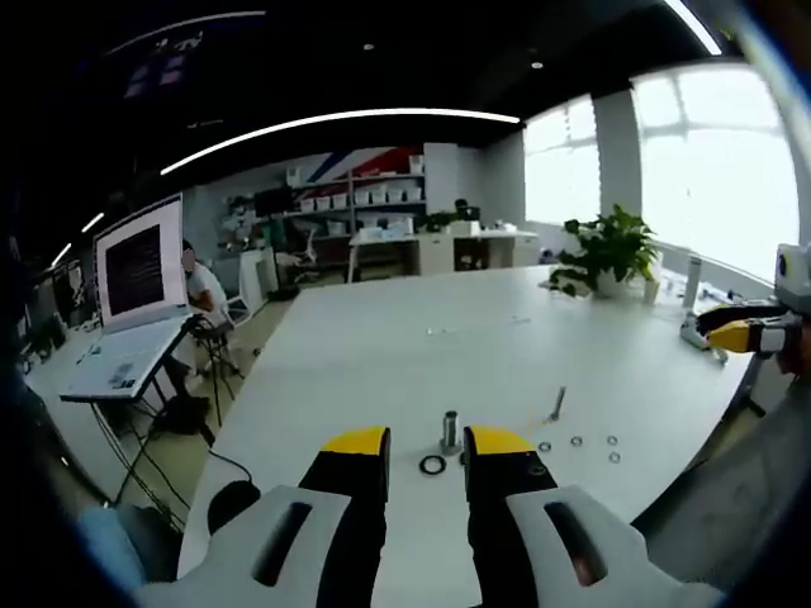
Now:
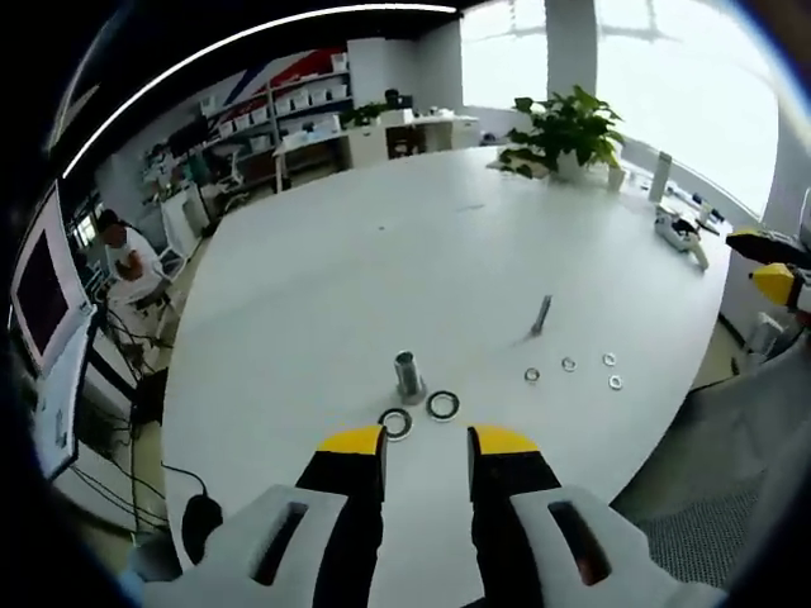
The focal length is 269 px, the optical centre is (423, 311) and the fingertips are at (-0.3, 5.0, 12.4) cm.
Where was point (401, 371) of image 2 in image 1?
[447, 425]
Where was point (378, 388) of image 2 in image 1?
[423, 440]
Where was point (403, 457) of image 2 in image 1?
[435, 491]
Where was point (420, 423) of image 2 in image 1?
[453, 468]
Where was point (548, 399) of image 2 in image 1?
[554, 463]
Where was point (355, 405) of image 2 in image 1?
[400, 451]
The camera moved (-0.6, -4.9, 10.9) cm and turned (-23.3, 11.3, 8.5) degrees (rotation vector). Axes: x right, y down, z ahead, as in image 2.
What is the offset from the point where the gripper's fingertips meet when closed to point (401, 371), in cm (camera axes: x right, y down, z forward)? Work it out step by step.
In image 1: (447, 425)
Lens distortion: too large to triangulate
Depth ≈ 23.1 cm
Right of the camera ≈ -2.0 cm
Down from the camera ≈ 5.3 cm
From the fingertips = (right, down, depth) − fingertips = (-2.0, 5.3, 23.1) − (-0.3, 5.0, 12.4) = (-1.7, 0.3, 10.7) cm
Would the fingertips close on that exact spot? no
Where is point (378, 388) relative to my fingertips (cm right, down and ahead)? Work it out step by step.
In image 1: (423, 440)
Lens distortion: too large to triangulate
Depth ≈ 28.2 cm
Right of the camera ≈ -4.9 cm
Down from the camera ≈ 8.4 cm
From the fingertips = (right, down, depth) − fingertips = (-4.9, 8.4, 28.2) − (-0.3, 5.0, 12.4) = (-4.6, 3.4, 15.8) cm
Would the fingertips close on that exact spot? no
